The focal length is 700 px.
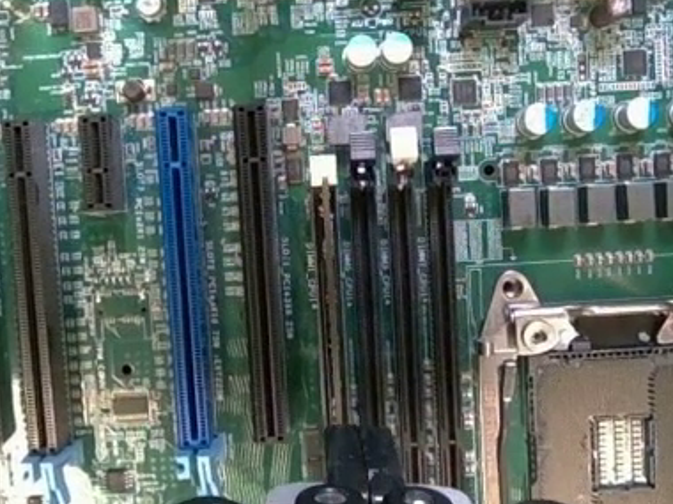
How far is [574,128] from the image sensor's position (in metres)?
0.187

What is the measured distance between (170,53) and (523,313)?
0.390ft

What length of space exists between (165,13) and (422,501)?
14.3 cm

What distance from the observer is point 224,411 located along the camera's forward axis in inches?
7.63

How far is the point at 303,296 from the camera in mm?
193

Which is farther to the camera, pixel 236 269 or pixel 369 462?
pixel 236 269

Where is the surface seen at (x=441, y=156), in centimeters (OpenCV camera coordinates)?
(2.6, -2.4, 17.4)

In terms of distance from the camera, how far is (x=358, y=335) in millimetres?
191

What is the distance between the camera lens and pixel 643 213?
0.616ft

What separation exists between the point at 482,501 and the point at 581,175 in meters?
0.093

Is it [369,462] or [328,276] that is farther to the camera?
[328,276]

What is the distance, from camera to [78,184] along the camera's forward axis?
190mm

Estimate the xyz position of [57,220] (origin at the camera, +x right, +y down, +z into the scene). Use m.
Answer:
(-0.078, -0.009, 0.190)

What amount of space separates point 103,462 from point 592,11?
18.3 cm

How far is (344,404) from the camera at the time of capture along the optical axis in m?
0.192

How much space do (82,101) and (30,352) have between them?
0.230 ft

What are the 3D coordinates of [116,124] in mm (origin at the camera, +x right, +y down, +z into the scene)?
(-60, -35, 186)

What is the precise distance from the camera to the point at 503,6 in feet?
0.595

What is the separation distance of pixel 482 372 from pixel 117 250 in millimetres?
106

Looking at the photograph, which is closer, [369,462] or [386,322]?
[369,462]

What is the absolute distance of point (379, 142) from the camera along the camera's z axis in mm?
190
